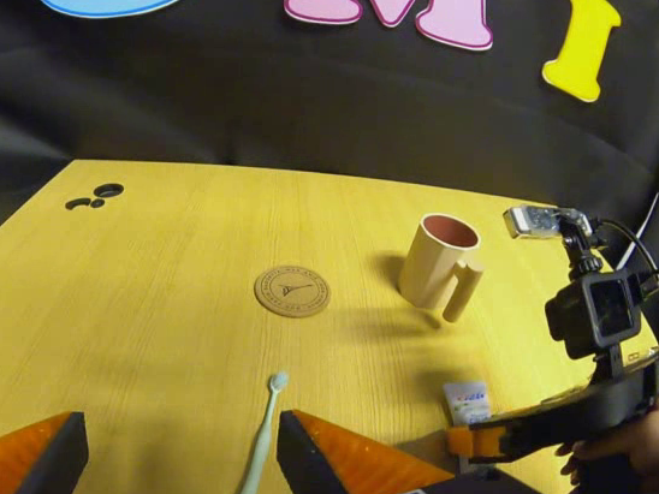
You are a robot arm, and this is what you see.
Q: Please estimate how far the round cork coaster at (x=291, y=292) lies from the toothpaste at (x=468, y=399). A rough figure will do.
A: around 10 inches
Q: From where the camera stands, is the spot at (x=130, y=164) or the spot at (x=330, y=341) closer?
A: the spot at (x=330, y=341)
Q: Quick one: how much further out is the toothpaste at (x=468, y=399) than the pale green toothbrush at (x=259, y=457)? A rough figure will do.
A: around 4 inches
